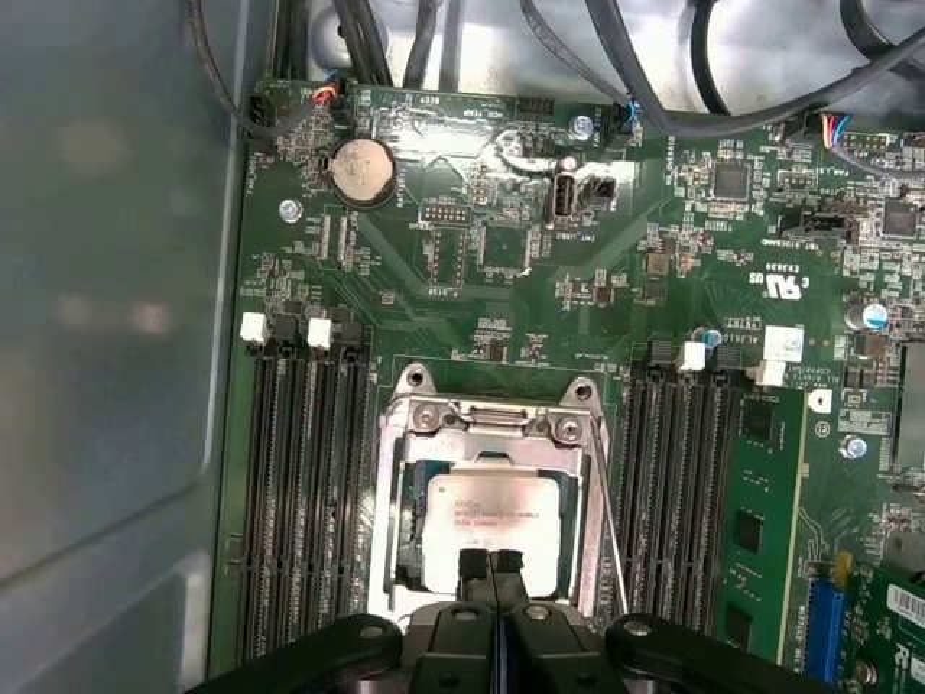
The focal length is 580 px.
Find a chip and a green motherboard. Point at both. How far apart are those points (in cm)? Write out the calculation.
Chip: at (730, 180), depth ≈ 19.1 cm
Green motherboard: at (512, 246), depth ≈ 19.1 cm
Difference in the image plane ≈ 7.6 cm
Depth difference = 19.1 − 19.1 = 0.0 cm
Distance = √(difference in the image plane² + depth difference²) = √(7.6² + 0.0²) = 7.6 cm
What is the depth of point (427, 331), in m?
0.19
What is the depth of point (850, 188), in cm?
19.1
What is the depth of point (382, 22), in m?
0.21
